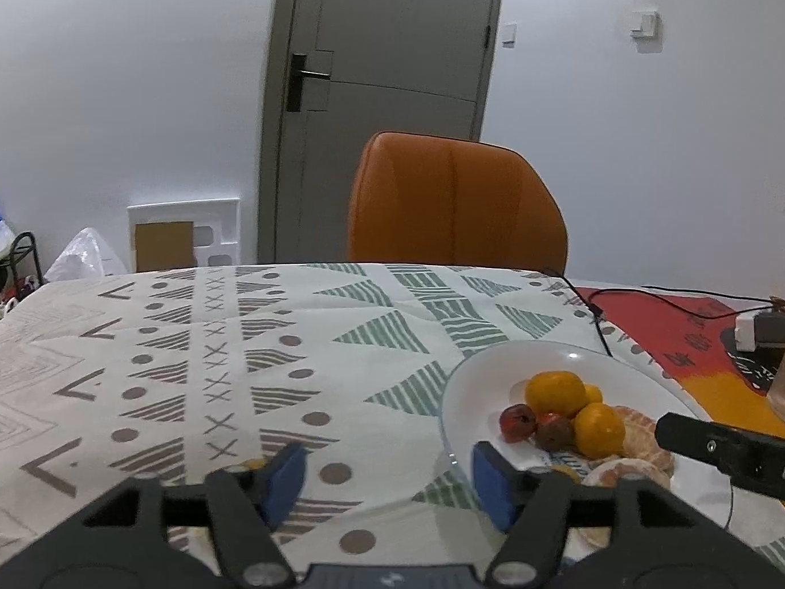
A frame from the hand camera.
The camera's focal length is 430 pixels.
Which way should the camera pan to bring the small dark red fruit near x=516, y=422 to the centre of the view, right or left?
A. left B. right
B
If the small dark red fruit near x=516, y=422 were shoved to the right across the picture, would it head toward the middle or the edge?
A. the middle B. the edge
B
